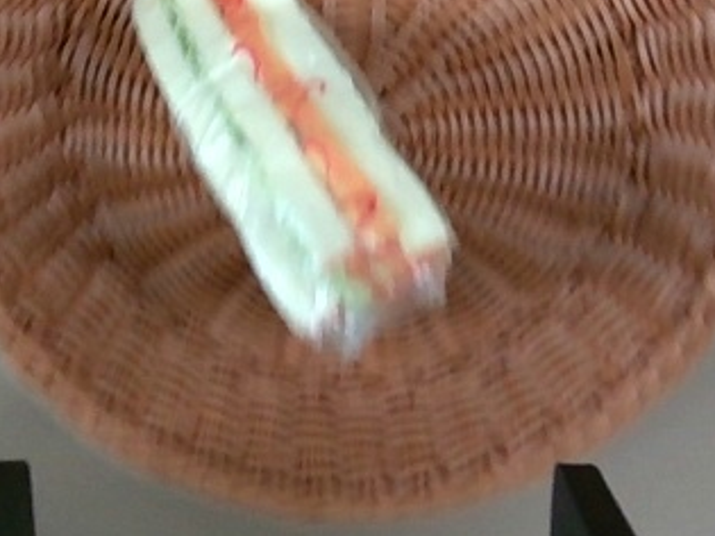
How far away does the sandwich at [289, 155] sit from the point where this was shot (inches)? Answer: 9.6 in.
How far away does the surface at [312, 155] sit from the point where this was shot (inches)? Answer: 9.5 in.
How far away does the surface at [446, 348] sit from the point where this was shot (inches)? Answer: 14.4 in.
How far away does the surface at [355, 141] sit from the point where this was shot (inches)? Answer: 9.5 in.
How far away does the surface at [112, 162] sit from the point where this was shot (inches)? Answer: 13.3 in.
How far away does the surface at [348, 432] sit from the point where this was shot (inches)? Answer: 14.2 in.
